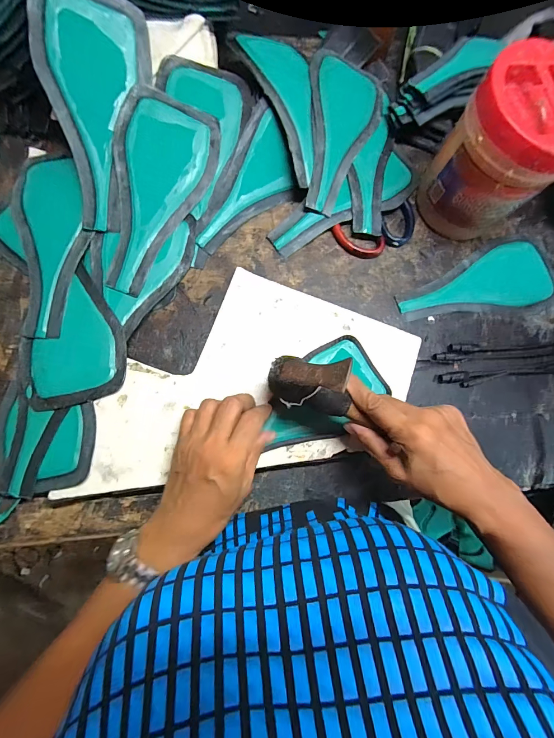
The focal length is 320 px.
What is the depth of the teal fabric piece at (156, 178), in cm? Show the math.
Endpoints: (176, 100), (123, 293)
True size ≈ 21.9 cm
Apparent size = √((176 - 123)² + (293 - 100)²) = 200 px
Depth = focal length · true size / apparent size = 320 · 21.9 / 200 = 35.0 cm
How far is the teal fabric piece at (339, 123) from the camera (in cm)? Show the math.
Endpoints: (334, 54), (328, 214)
True size ≈ 19.7 cm
Apparent size = √((334 - 328)² + (214 - 54)²) = 160 px
Depth = focal length · true size / apparent size = 320 · 19.7 / 160 = 39.4 cm
